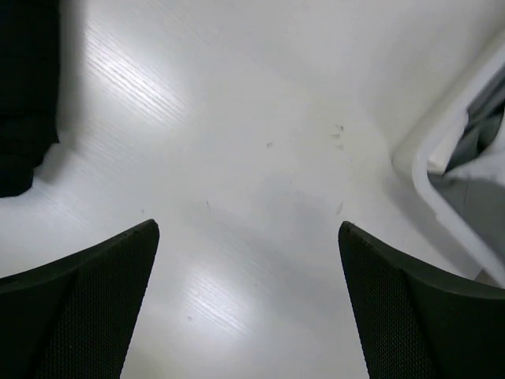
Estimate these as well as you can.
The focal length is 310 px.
For the fingers to line up with the clothing at [24, 95], the hand should shift twenty centimetres left.
